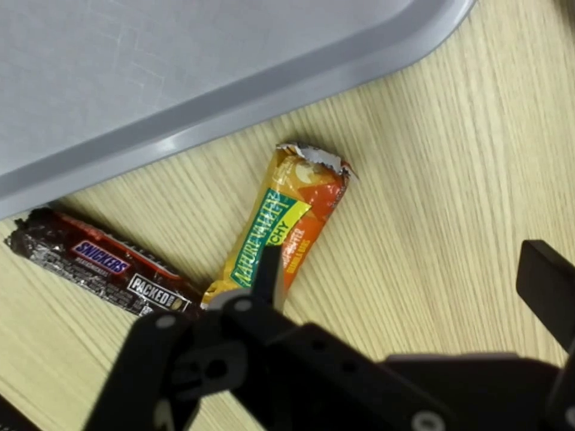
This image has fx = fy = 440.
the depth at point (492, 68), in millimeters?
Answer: 212 millimeters.
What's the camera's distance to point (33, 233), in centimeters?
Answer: 25.5 centimeters.
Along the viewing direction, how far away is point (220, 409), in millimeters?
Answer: 359 millimeters.
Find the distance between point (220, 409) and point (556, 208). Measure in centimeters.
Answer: 28.8 centimeters.
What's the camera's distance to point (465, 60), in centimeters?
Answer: 21.2 centimeters.
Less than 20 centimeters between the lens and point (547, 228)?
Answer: No.
